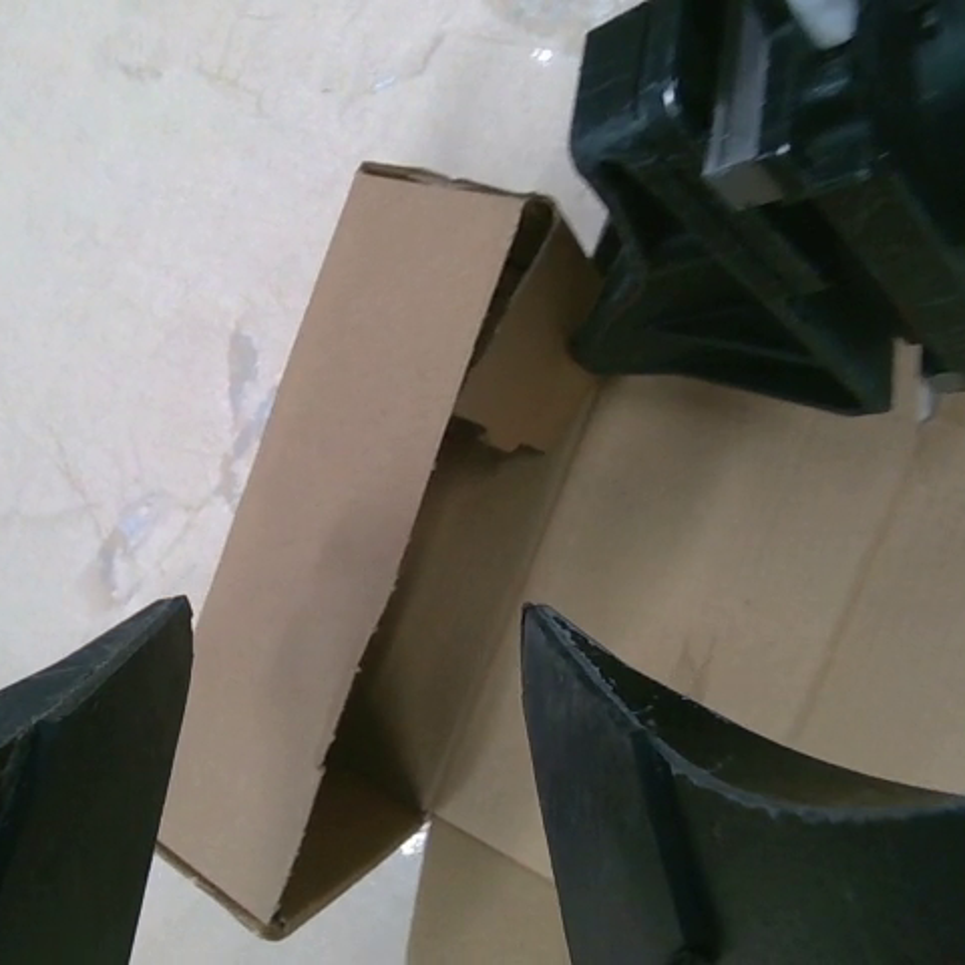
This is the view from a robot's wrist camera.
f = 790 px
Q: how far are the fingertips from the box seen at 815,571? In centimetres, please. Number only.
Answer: 15
